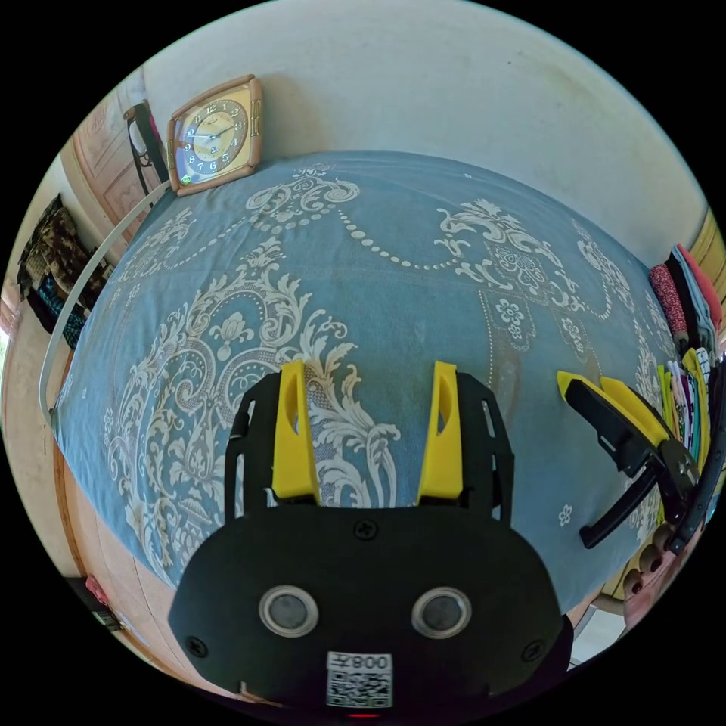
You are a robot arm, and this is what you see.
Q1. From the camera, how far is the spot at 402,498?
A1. It's 0.187 meters away.

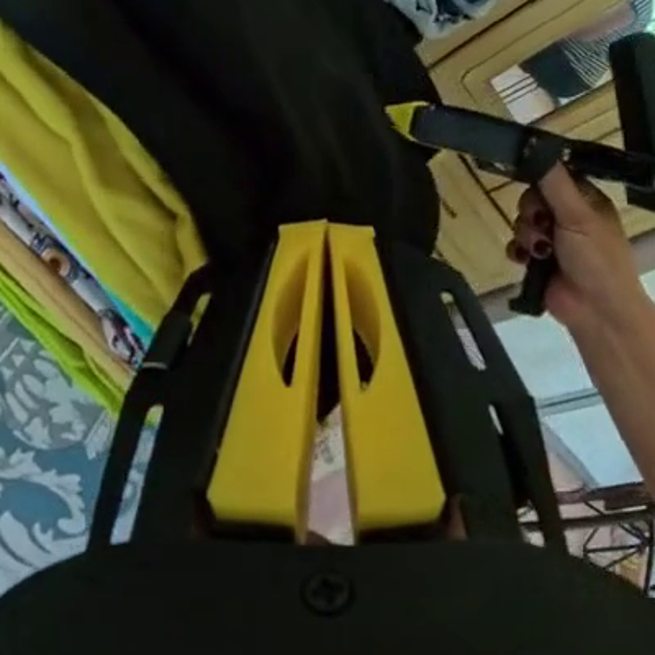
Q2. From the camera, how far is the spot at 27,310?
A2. It's 0.305 meters away.

